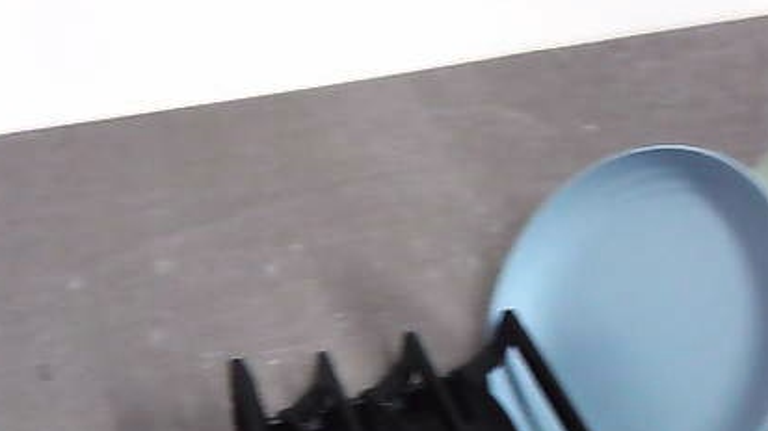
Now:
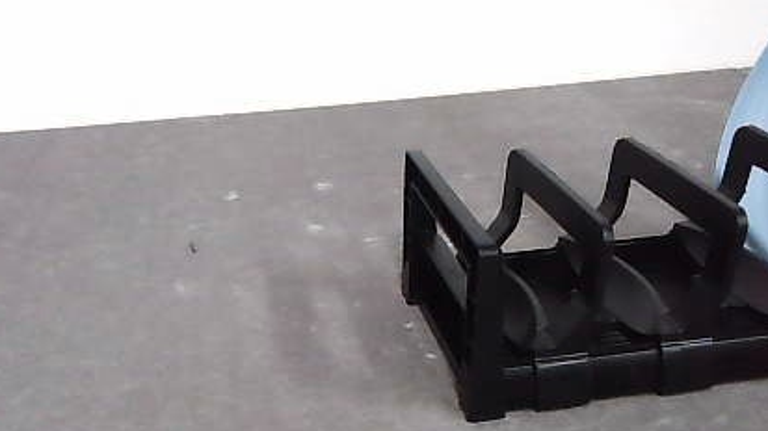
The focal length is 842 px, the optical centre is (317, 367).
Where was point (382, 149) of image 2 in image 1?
[218, 196]
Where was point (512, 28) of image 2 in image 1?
[340, 26]
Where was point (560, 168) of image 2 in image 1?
[378, 231]
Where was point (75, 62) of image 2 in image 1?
out of view
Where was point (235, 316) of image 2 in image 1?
out of view
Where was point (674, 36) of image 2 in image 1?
[496, 21]
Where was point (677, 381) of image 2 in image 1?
out of view
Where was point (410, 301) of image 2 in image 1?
out of view
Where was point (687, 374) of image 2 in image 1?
out of view
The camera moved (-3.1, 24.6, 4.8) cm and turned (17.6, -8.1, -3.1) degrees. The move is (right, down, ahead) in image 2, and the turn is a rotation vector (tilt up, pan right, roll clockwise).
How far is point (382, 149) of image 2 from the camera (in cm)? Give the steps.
Match in image 1: (218, 196)
Lens distortion: small
With the camera's turn undone = (218, 196) rotated by (-17.6, 8.1, 3.1) degrees = (341, 456)
Parallax in y = 456 - 149 = 307 px
Pixels from centre = 456 - 367 = 89 px
Depth = (focal length × move down - pixels from centre × move ahead) / parallax = (842 × 24.6 - 89 × 4.8) / 307 = (20713.2 - 427.2) / 307 = 20286 / 307 = 66.1 cm
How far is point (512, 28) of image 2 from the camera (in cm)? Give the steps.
Match in image 1: (340, 26)
Lens distortion: small
With the camera's turn undone = (340, 26) rotated by (-17.6, 8.1, 3.1) degrees = (466, 304)
Parallax in y = 304 - 28 = 276 px
Pixels from centre = 304 - 367 = -63 px
Depth = (focal length × move down - pixels from centre × move ahead) / parallax = (842 × 24.6 - (-63) × 4.8) / 276 = (20713.2 - (-302.4)) / 276 = 21015.6 / 276 = 76.1 cm
